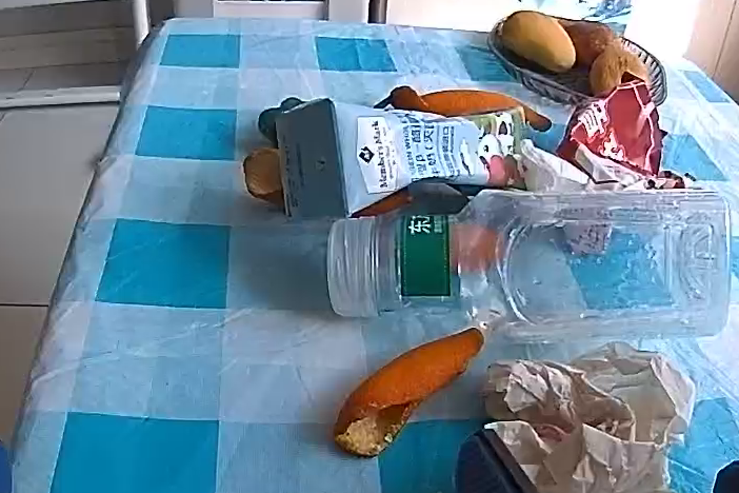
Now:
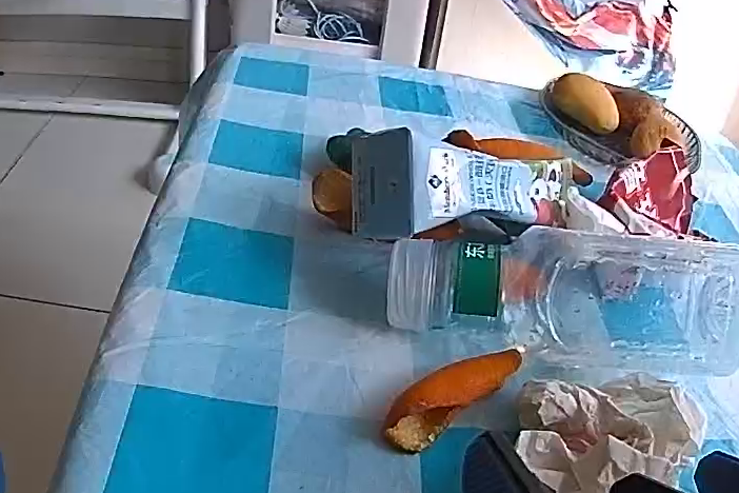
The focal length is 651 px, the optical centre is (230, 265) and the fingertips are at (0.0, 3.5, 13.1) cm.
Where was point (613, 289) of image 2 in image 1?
[582, 245]
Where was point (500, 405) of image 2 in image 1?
[463, 394]
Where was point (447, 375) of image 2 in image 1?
[402, 366]
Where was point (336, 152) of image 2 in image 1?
[267, 127]
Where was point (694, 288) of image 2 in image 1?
[669, 239]
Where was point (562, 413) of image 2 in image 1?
[531, 398]
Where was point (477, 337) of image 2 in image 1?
[434, 316]
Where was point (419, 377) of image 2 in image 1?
[371, 371]
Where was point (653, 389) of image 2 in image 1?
[631, 360]
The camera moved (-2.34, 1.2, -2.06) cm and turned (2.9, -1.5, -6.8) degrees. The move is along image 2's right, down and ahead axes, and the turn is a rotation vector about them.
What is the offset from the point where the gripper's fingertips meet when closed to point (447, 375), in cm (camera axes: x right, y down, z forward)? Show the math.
Same point in image 1: (402, 366)
Lens distortion: small
Corrected for the turn = (402, 366) rotated by (-2.9, 1.5, 6.8) degrees = (407, 422)
Shift in y = 422 - 375 = 47 px
Pixels from centre = 422 - 265 = 157 px
Depth = (focal length × move down - pixels from centre × move ahead) / shift = (651 × 1.2 - 157 × (-2.06)) / 47 = (781.2 - (-323.42)) / 47 = 1104.62 / 47 = 23.5 cm
Right of the camera ≈ 8.2 cm
Down from the camera ≈ 4.1 cm
From the fingertips = (right, down, depth) - fingertips = (8.2, 4.1, 23.5) - (0.0, 3.5, 13.1) = (8.2, 0.6, 10.4) cm
Would closing now pinch that exact spot? no
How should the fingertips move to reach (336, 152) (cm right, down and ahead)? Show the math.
Same point in image 1: (267, 127)
Lens distortion: small
Corrected for the turn = (267, 127) rotated by (-2.9, 1.5, 6.8) degrees = (298, 167)
Shift in x = 298 - 336 = -38 px
Pixels from centre = 298 - 230 = 68 px
Depth = (focal length × move right - pixels from centre × move ahead) / shift = (651 × (-2.34) - 68 × (-2.06)) / (-38) = (-1523.34 - (-140.08)) / (-38) = -1383.26 / (-38) = 36.4 cm
Right of the camera ≈ 6.0 cm
Down from the camera ≈ -6.5 cm
From the fingertips = (right, down, depth) - fingertips = (6.0, -6.5, 36.4) - (0.0, 3.5, 13.1) = (6.0, -10.0, 23.3) cm
Would closing now pinch that exact spot? no
